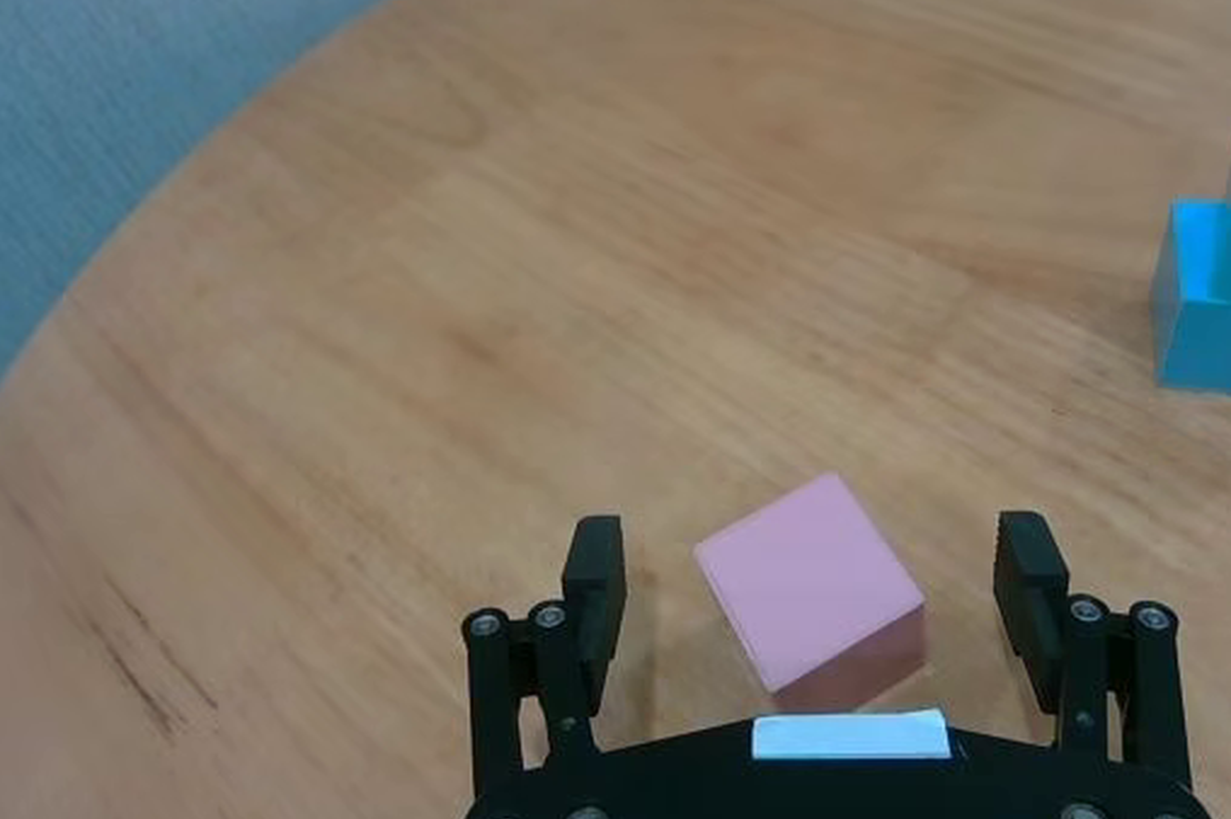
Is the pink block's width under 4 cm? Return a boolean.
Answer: true
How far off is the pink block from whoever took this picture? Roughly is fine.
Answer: roughly 16 cm
